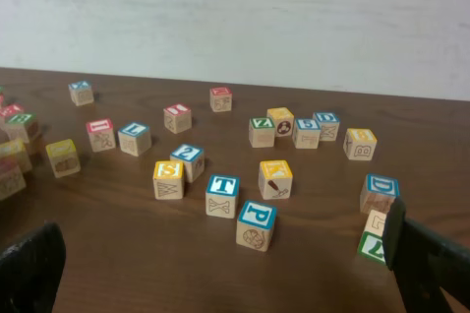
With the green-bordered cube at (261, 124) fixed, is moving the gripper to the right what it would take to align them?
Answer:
yes
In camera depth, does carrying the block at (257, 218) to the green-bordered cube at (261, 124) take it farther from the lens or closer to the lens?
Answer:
farther
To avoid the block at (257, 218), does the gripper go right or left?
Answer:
left
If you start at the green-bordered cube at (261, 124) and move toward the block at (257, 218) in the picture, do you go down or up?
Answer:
down
